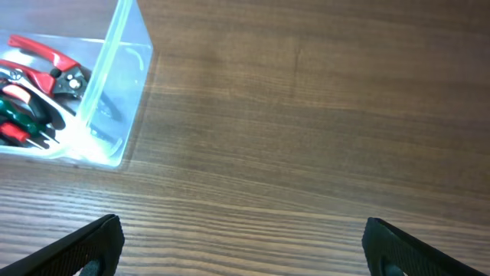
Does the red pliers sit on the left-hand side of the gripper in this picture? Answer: yep
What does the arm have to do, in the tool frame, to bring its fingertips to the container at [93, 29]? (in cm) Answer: left 19.9 cm, then up 6.6 cm, then forward 28.0 cm
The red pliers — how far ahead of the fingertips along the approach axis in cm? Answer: 20.9 cm
